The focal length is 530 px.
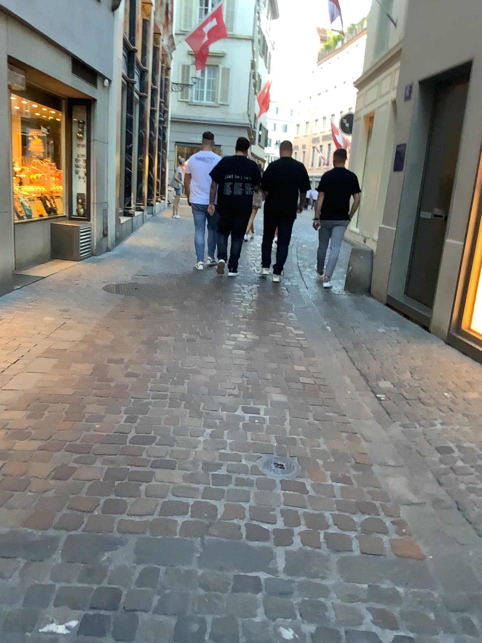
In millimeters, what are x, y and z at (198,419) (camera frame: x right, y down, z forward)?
(-224, 565, 2875)

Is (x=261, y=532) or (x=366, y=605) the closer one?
(x=366, y=605)

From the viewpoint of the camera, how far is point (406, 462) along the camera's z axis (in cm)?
262

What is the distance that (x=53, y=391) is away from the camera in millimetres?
3094

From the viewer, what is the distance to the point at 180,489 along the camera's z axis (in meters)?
2.21

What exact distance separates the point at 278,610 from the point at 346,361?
8.28 ft

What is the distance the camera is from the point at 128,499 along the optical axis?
6.93 ft

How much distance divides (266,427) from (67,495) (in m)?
1.11

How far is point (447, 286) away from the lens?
4594 millimetres

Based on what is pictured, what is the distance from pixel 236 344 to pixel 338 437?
153 centimetres

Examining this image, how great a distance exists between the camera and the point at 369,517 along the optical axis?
7.06 feet

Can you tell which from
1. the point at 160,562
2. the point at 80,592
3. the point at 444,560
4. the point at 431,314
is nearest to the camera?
the point at 80,592

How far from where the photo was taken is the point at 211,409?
3.01 m

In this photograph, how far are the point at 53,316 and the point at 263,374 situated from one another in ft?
7.13

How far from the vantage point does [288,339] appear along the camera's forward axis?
175 inches

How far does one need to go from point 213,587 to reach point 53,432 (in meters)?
1.28

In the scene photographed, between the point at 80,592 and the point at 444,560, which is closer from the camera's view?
the point at 80,592

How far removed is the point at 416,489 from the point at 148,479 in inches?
46.9

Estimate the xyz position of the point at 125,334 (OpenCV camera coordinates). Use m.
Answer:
(-0.92, 0.16, 4.28)

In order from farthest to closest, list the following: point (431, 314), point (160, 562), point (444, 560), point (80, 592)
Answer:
point (431, 314), point (444, 560), point (160, 562), point (80, 592)

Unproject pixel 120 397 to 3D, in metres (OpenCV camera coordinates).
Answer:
(-0.69, 0.47, 3.07)

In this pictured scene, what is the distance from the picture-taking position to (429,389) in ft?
11.5
